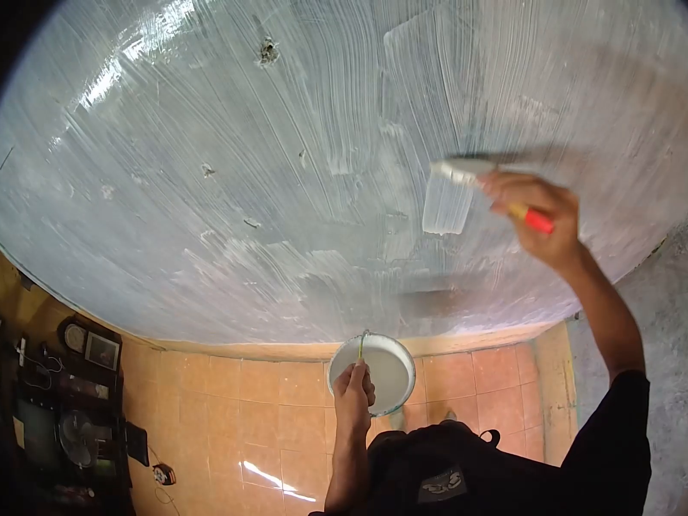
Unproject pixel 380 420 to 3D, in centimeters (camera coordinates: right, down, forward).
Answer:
(17.9, 89.6, 125.4)

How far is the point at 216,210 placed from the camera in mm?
391

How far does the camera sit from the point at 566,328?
0.994 m

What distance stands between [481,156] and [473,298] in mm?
527

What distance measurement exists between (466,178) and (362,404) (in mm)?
348

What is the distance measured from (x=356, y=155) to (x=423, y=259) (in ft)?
0.927

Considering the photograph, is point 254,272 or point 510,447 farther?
point 510,447

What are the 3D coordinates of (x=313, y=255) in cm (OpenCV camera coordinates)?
(-6.0, -0.5, 51.0)

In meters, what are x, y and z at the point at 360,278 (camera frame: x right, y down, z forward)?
(0.038, 0.047, 0.595)

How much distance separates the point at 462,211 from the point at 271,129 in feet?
0.996

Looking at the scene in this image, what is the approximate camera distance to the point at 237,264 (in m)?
0.544

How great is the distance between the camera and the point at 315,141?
0.292 meters

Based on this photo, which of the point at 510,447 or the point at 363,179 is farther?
the point at 510,447

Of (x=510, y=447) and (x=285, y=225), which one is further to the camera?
(x=510, y=447)

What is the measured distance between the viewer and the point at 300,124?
27.0 cm

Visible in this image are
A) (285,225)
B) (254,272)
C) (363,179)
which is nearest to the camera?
(363,179)

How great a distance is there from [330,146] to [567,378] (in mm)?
1531

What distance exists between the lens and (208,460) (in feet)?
4.030

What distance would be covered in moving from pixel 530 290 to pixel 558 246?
0.619 metres

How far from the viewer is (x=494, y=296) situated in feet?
2.263

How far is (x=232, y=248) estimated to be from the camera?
19.24 inches

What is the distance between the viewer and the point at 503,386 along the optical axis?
1.231 meters

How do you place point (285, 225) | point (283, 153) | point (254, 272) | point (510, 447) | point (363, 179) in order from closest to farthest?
point (283, 153) → point (363, 179) → point (285, 225) → point (254, 272) → point (510, 447)
